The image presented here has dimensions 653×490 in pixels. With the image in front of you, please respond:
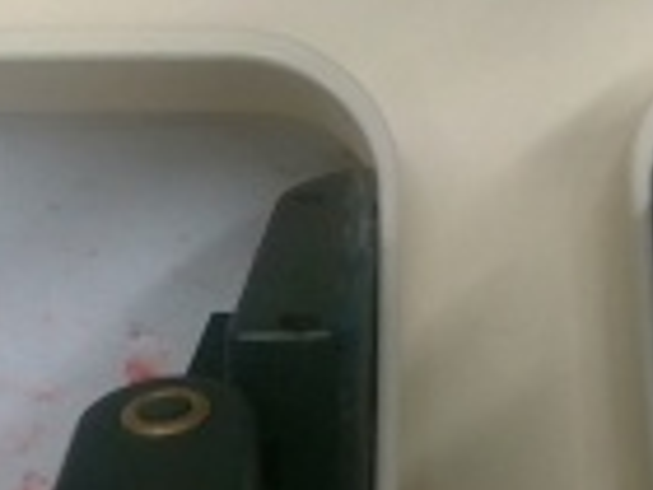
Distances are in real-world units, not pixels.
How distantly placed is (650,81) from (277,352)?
5.7 centimetres

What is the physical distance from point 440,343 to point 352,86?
2.7 centimetres

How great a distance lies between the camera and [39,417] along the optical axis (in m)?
0.115

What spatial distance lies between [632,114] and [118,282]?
6.0 cm

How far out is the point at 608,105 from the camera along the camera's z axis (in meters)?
0.107

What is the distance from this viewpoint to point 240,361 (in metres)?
0.074

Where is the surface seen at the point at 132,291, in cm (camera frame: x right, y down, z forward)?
(-2.1, 0.5, 11.8)

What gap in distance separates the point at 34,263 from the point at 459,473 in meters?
0.054

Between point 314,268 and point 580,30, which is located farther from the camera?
point 580,30

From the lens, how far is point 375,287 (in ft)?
0.299

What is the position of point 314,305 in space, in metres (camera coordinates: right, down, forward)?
(-0.001, 0.005, 0.077)

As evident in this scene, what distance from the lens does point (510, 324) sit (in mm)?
101

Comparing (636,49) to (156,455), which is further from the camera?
(636,49)

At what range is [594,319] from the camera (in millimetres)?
99

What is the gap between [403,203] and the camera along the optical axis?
105 mm

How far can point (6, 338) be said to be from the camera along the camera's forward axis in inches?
4.62
